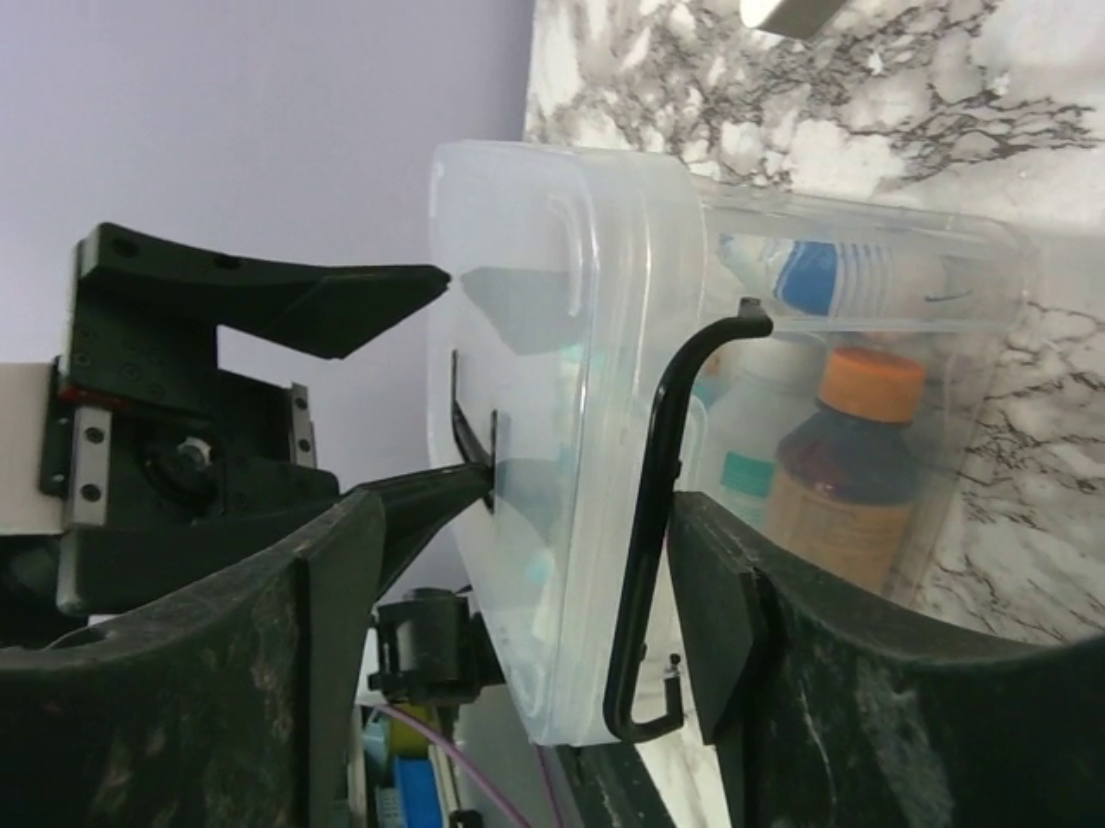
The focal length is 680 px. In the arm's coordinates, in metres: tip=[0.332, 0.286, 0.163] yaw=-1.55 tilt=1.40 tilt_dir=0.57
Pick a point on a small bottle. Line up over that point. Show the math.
Small bottle: pixel (846, 483)
Where the gripper would land: (1008, 495)
Gap right in the image ≈ -0.019 m
Gap up in the image ≈ 0.003 m
Image right, in the arm's axes = (cos(yaw), sin(yaw)) = (cos(-1.55), sin(-1.55)) = (0.021, -1.000)
Image up, in the arm's axes = (-sin(yaw), cos(yaw)) = (1.000, 0.021)
Move = gap right · image right + gap up · image up = -0.019 · (0.021, -1.000) + 0.003 · (1.000, 0.021) = (0.003, 0.019) m
Goal = tip + move = (0.332, 0.286) + (0.003, 0.019) = (0.335, 0.305) m
Distance to move = √(0.003² + 0.019²) = 0.019 m
Lined up already (within 0.02 m)? 0.019 < 0.02, so yes
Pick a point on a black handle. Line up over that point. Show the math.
Black handle: pixel (653, 470)
Where the gripper would land: (1008, 495)
Gap right in the image ≈ 0.021 m, ignoring height (the point only appears left of the landing spot because of the viewpoint)
Gap up in the image ≈ 0.006 m
Image right, in the arm's axes = (cos(yaw), sin(yaw)) = (cos(-1.55), sin(-1.55)) = (0.021, -1.000)
Image up, in the arm's axes = (-sin(yaw), cos(yaw)) = (1.000, 0.021)
Move = gap right · image right + gap up · image up = 0.021 · (0.021, -1.000) + 0.006 · (1.000, 0.021) = (0.006, -0.021) m
Goal = tip + move = (0.332, 0.286) + (0.006, -0.021) = (0.338, 0.265) m
Distance to move = √(0.006² + (-0.021)²) = 0.022 m
Lined up already (within 0.02 m)? 0.022 ≥ 0.02, so no
